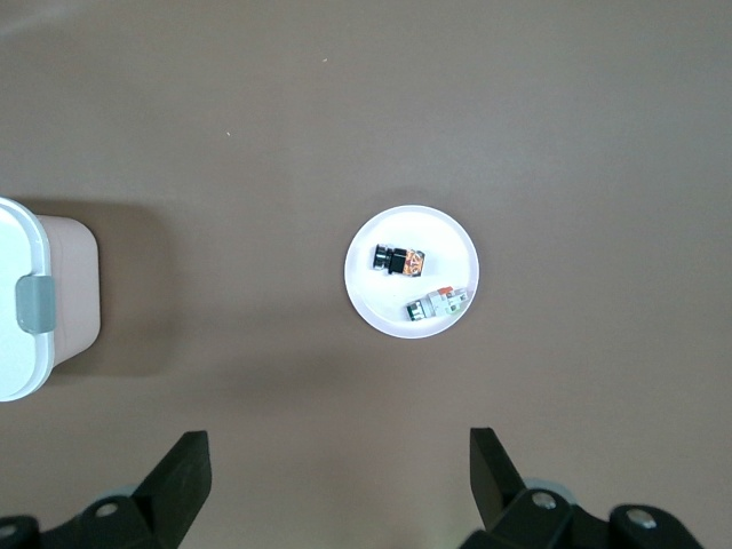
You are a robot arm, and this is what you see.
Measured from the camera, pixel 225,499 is 680 mm away.
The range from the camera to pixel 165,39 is 610 mm.
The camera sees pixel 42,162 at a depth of 634 mm.
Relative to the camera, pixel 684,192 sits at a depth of 605 mm.
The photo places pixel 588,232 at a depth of 616 mm.
